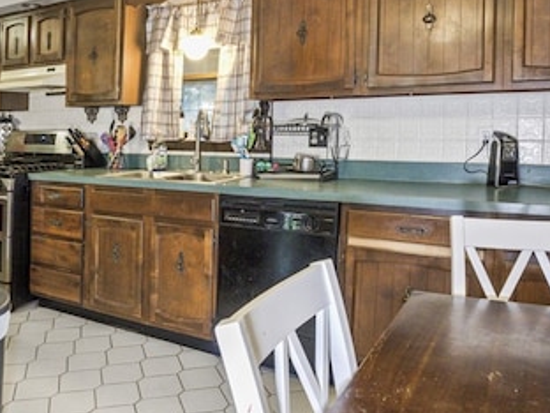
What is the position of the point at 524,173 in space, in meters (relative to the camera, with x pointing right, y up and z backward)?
(1.16, 0.18, -2.77)

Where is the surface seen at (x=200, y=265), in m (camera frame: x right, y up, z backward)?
(-0.41, -0.31, -2.74)

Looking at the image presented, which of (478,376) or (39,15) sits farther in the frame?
(39,15)

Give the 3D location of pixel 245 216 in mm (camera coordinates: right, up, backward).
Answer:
(-161, -41, -2608)

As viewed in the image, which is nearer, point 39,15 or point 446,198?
point 446,198

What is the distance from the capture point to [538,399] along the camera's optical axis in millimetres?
935

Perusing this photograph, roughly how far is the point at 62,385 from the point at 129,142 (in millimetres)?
1810

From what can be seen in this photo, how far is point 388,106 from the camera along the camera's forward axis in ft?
9.67

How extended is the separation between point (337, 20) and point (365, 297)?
1.37 m

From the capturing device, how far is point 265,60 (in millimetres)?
2848

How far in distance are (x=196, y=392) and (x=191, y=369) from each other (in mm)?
223

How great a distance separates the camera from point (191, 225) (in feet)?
8.94

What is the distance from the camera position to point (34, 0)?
3377 mm

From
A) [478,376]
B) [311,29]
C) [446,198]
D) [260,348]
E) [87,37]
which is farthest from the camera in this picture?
[87,37]

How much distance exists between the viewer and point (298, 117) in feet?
10.2

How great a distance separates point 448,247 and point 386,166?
0.76 meters

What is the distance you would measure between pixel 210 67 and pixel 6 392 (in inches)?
86.6

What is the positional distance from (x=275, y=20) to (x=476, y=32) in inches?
38.5

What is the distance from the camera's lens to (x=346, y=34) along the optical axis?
266cm

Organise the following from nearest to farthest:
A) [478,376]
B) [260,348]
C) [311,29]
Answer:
[260,348] < [478,376] < [311,29]

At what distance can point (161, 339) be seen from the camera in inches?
116

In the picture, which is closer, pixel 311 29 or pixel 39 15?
pixel 311 29

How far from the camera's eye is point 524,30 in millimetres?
2411
